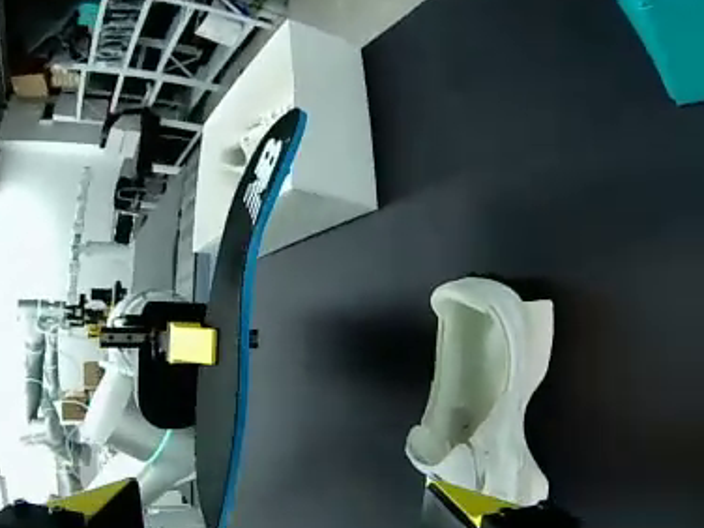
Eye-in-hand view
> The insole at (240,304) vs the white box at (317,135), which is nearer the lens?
The insole
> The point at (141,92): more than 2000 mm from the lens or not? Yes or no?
Yes
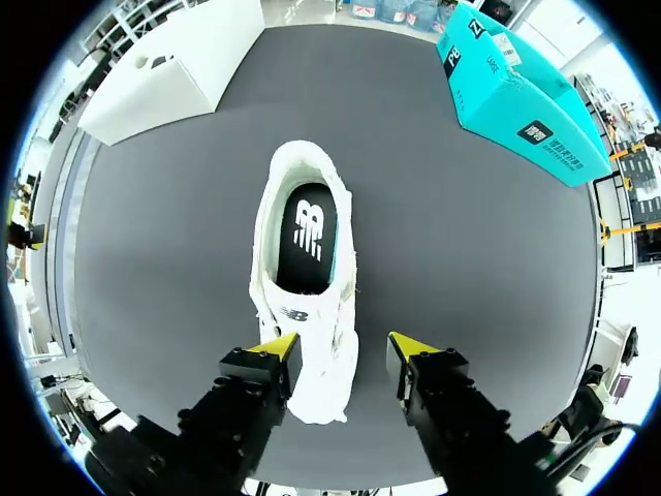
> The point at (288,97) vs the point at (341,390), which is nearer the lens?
The point at (341,390)
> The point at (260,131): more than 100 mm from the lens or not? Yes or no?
Yes
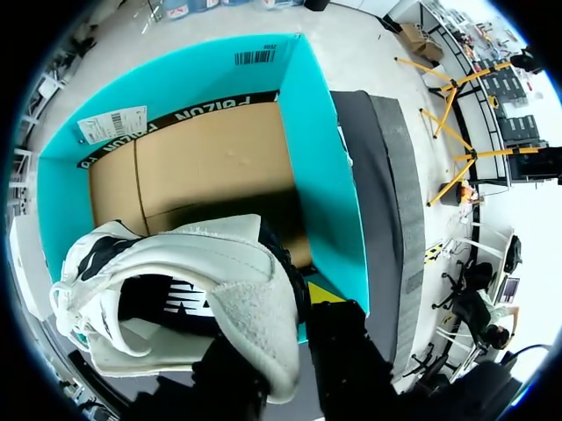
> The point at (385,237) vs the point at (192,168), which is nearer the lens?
The point at (192,168)
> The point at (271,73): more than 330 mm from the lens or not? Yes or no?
No
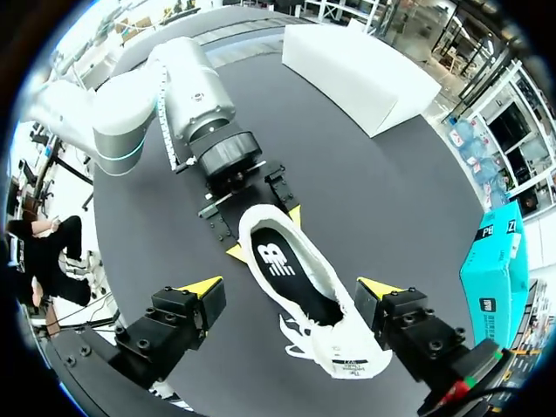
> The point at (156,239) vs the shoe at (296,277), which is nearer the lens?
The shoe at (296,277)
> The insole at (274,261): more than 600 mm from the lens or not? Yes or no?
No
